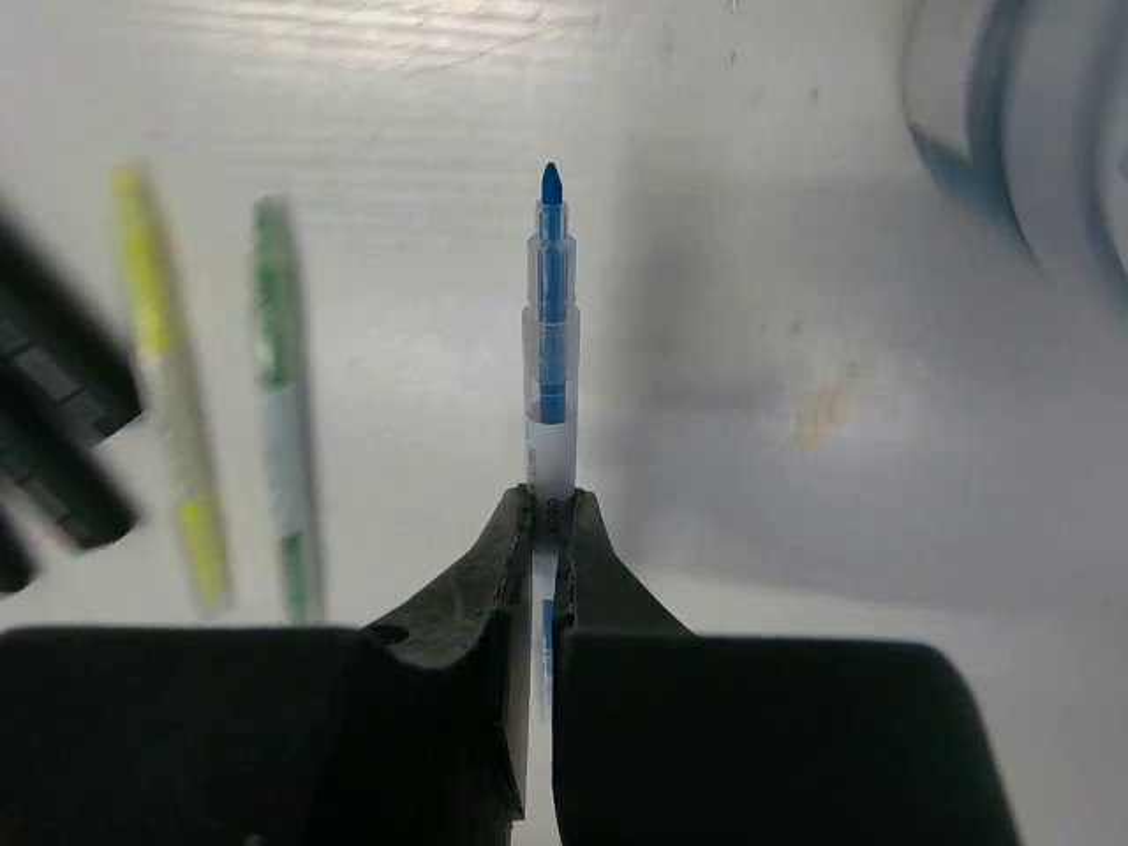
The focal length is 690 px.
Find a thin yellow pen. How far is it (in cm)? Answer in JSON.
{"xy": [147, 263], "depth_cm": 17.0}
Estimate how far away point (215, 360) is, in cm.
18.4
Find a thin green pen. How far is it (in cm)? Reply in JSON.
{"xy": [275, 256], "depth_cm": 16.5}
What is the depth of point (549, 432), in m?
0.128
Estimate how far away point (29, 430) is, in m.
0.195
